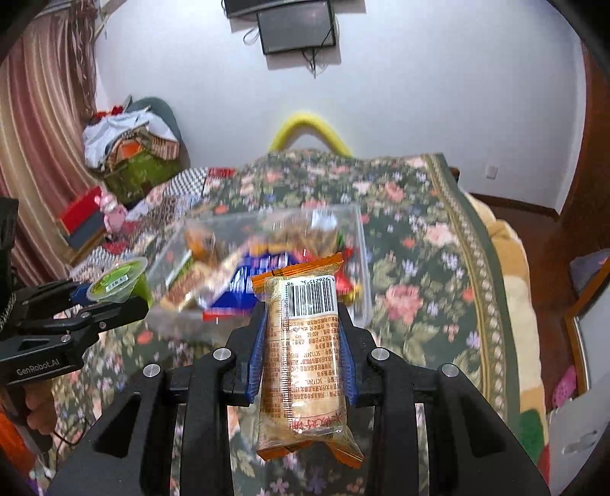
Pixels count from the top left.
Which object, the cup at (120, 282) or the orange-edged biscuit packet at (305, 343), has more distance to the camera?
The cup is more distant.
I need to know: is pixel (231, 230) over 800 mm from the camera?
no
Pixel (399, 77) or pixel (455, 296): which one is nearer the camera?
Pixel (455, 296), by the look of it.
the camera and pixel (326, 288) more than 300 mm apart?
no
